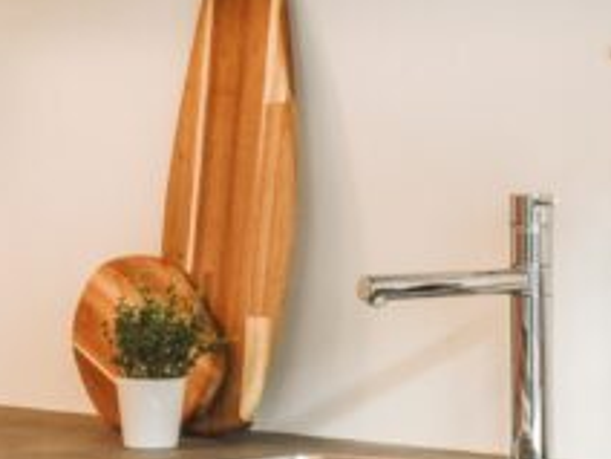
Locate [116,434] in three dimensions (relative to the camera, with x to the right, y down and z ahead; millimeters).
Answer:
(-217, 235, 2599)

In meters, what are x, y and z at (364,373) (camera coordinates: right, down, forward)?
(0.07, 0.16, 2.51)

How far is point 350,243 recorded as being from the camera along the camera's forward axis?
253cm

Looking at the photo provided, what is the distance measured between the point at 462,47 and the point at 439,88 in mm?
53

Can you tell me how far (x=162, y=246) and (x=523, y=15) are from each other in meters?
0.53

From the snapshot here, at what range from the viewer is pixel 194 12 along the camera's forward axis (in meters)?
2.65

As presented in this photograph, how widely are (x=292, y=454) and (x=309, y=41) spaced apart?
469 millimetres

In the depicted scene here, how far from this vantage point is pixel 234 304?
2.54 m

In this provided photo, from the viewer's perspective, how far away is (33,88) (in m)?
2.83

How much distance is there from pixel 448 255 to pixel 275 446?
11.3 inches

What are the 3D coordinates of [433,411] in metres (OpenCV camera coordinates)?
(0.14, 0.20, 2.45)

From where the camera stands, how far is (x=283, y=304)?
2.55 meters

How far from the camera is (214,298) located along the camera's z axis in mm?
2565

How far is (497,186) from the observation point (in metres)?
2.39

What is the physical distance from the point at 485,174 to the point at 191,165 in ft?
1.23

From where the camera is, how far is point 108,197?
2756 millimetres

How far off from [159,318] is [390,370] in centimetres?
26

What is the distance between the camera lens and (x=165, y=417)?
246 cm
